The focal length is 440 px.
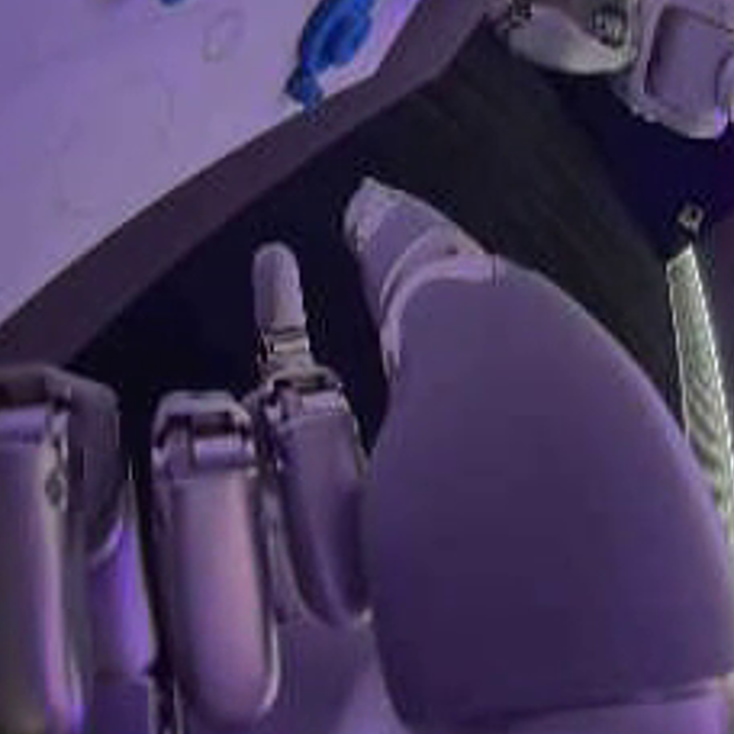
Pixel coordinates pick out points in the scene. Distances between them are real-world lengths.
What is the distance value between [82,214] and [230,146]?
0.115 meters

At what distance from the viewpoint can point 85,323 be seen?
26.8cm

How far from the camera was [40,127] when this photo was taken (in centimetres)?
11.8

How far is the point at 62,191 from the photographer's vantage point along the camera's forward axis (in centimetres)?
15.3

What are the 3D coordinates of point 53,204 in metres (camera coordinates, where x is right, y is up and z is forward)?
(-0.134, 0.054, 0.153)

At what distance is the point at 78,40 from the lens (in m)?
0.108

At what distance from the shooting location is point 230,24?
170mm

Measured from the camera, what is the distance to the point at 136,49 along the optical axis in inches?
5.31

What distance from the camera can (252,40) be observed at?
0.640 feet

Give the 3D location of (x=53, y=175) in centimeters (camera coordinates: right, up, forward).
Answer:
(-12.6, 5.9, 14.1)

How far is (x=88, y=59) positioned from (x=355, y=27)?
0.176m

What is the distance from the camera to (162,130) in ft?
0.617

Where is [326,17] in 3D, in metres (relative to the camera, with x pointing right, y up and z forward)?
(-0.026, 0.163, 0.222)

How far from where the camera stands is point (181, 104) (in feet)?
0.612
